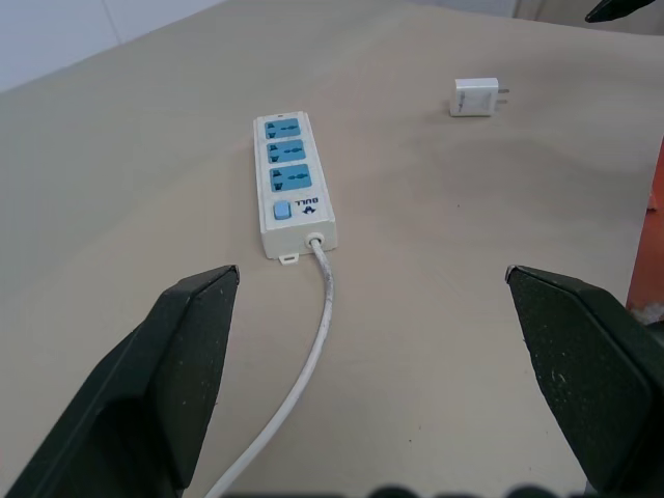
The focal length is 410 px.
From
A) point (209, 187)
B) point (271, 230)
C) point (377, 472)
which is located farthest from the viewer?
point (209, 187)

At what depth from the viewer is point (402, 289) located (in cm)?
28.8

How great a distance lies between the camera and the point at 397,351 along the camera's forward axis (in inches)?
9.98

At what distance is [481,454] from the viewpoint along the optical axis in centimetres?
20.7

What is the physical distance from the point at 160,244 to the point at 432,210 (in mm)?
224

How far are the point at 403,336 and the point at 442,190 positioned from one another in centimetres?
15.8

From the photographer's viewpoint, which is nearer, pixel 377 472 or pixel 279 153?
pixel 377 472

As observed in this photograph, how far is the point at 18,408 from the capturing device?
0.765ft

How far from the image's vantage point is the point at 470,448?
0.690 feet

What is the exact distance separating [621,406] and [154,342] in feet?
0.243

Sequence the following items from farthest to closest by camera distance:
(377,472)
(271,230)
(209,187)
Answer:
(209,187)
(271,230)
(377,472)

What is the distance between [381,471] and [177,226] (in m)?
0.242

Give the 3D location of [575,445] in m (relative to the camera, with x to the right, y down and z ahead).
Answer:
(0.046, 0.037, 0.076)

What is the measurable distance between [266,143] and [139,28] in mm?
523

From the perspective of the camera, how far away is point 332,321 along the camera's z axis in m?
0.270

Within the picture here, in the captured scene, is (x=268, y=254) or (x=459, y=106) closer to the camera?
(x=268, y=254)

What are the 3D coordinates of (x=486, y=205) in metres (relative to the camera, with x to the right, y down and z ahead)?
(0.131, -0.038, 0.346)

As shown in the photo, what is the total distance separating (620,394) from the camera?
63mm

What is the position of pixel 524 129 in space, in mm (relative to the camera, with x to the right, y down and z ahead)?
(200, -126, 423)

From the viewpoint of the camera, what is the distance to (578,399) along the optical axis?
74 mm

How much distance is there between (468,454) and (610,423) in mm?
164

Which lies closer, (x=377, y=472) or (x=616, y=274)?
(x=377, y=472)

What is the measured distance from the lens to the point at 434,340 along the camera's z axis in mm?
257
